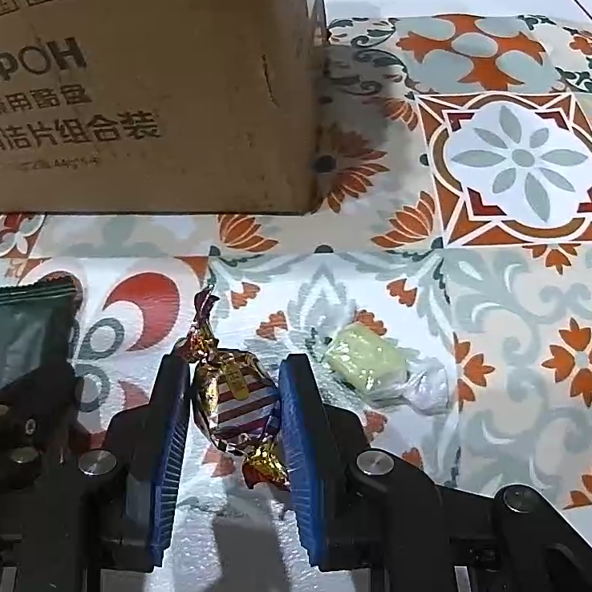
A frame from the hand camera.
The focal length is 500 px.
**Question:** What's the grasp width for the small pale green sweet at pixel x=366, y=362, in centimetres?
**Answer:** roughly 1.8 centimeters

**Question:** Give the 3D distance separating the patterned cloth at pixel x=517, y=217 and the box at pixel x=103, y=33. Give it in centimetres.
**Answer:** roughly 16.6 centimeters

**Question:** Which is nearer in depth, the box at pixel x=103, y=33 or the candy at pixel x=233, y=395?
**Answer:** the candy

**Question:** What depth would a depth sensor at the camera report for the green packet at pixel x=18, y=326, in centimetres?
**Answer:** roughly 17.9 centimeters

